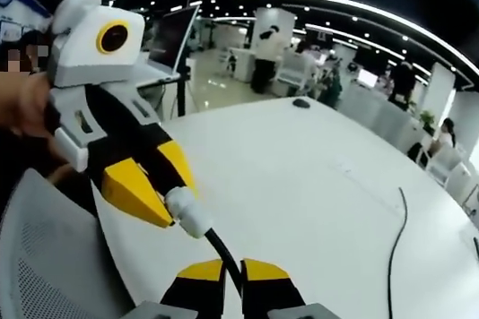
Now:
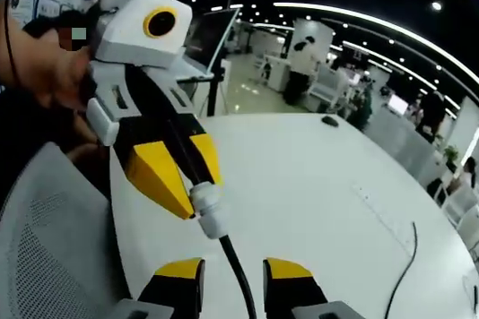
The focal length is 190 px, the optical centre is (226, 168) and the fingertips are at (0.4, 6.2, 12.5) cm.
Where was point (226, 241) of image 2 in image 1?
[211, 234]
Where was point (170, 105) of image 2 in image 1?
[134, 118]
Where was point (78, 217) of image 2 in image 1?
[68, 240]
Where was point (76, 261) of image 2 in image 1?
[74, 282]
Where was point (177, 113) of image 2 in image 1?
[141, 125]
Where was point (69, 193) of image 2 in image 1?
[55, 219]
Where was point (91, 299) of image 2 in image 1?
[94, 315]
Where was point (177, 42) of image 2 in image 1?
[132, 54]
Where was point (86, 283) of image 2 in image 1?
[86, 301]
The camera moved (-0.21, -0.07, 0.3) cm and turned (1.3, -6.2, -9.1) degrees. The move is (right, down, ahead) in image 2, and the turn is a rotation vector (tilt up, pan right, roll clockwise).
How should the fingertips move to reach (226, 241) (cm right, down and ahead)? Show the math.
In image 1: (211, 234)
Lens distortion: small
Without the rotation = (211, 234) rotated by (-1.3, 6.2, 9.1) degrees = (221, 237)
Shift in x = 221 - 226 = -5 px, too small to triangulate
Depth ~ 10.8 cm
Right of the camera ~ 0.0 cm
Down from the camera ~ 4.4 cm
From the fingertips = (right, down, depth) - fingertips = (0.0, 4.4, 10.8) - (0.4, 6.2, 12.5) = (-0.4, -1.8, -1.7) cm
Between the fingers? maybe
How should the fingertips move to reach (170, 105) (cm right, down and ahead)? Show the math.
In image 1: (134, 118)
Lens distortion: too large to triangulate
Depth ~ 13.6 cm
Right of the camera ~ -4.2 cm
Down from the camera ~ -4.8 cm
From the fingertips = (right, down, depth) - fingertips = (-4.2, -4.8, 13.6) - (0.4, 6.2, 12.5) = (-4.6, -11.0, 1.1) cm
Between the fingers? no
